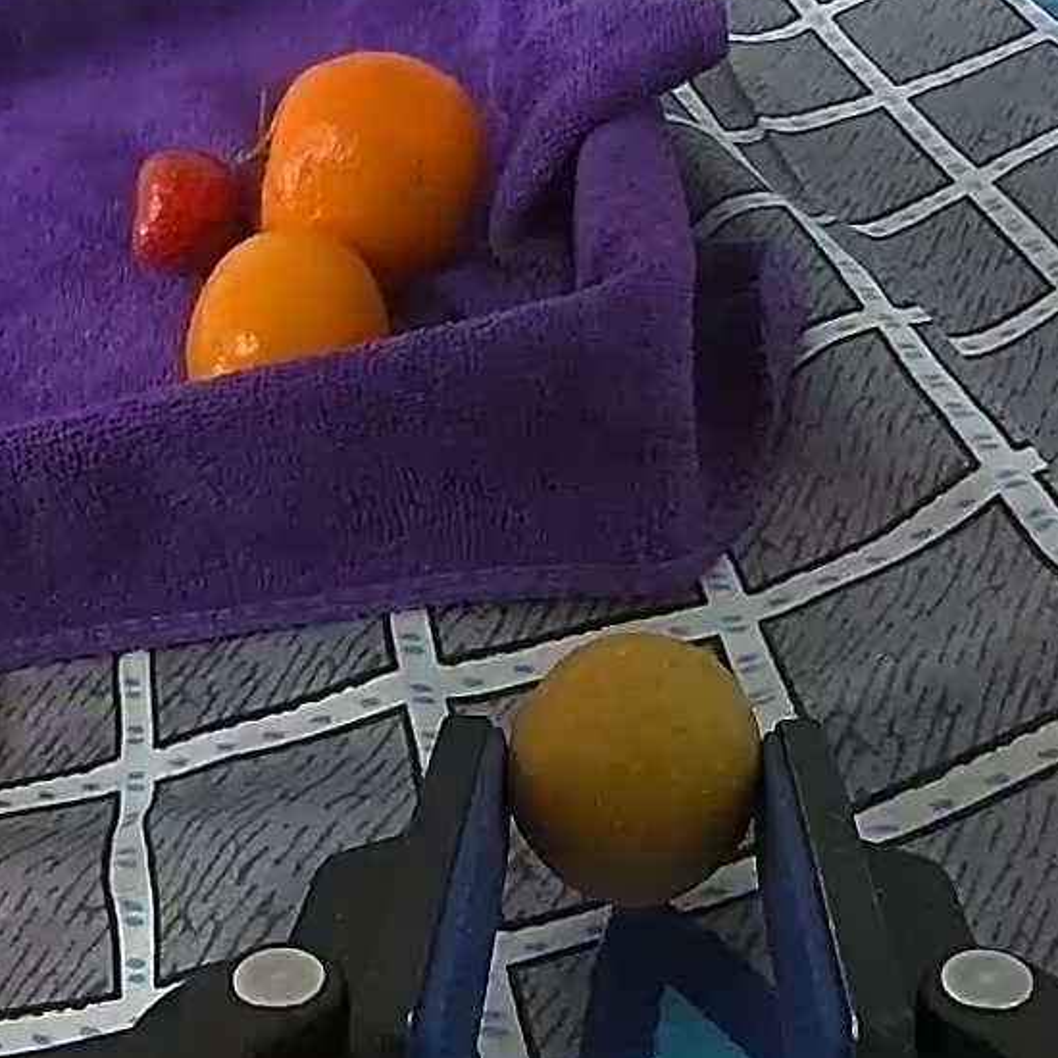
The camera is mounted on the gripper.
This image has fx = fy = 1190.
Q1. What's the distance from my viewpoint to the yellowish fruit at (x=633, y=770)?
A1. 10.6 centimeters

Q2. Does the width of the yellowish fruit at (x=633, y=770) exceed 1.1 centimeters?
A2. Yes

